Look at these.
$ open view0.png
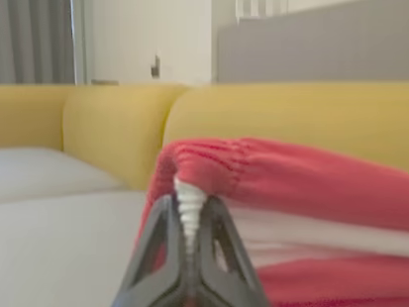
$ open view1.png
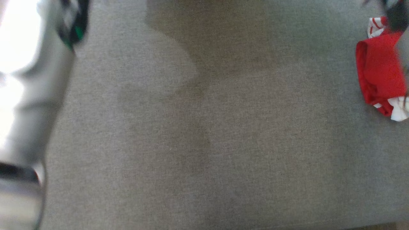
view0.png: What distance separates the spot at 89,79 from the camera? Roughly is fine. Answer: 3.1 m
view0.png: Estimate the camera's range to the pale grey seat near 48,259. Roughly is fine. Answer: 0.9 m
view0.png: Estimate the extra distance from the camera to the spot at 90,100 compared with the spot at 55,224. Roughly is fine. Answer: 1.0 m
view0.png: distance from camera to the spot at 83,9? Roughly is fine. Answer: 3.1 m
